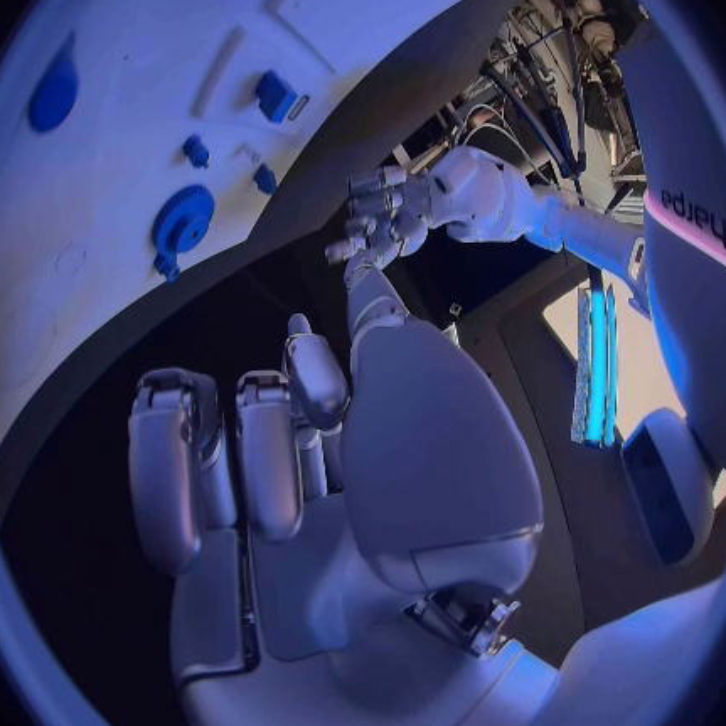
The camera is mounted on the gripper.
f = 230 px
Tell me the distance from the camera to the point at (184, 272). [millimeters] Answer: 229 mm
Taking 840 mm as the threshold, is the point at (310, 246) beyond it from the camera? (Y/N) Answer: Y
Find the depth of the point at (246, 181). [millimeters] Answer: 194 mm
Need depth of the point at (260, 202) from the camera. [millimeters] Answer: 260 mm
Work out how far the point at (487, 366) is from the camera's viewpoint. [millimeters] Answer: 2176 mm
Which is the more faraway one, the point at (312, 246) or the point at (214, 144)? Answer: the point at (312, 246)
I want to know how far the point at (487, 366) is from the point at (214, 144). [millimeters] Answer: 2505 mm
